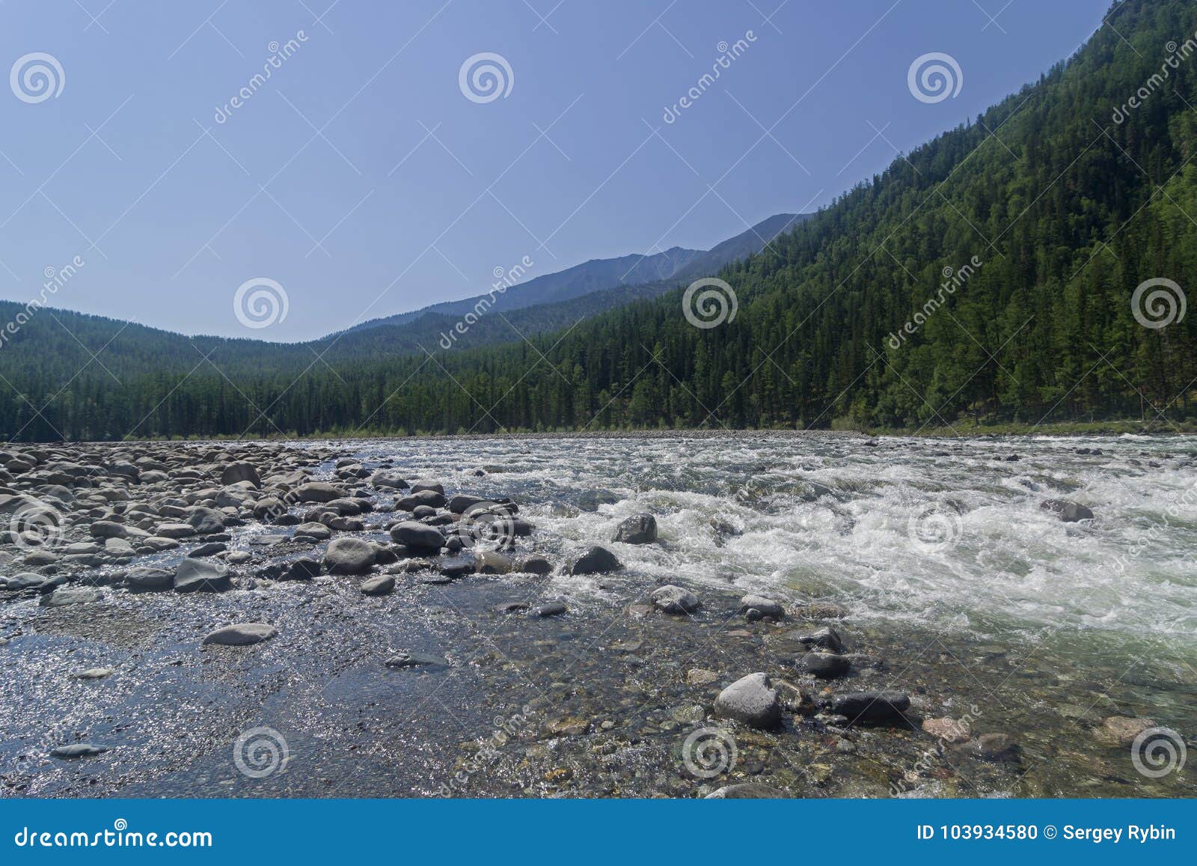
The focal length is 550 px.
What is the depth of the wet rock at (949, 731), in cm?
452.3
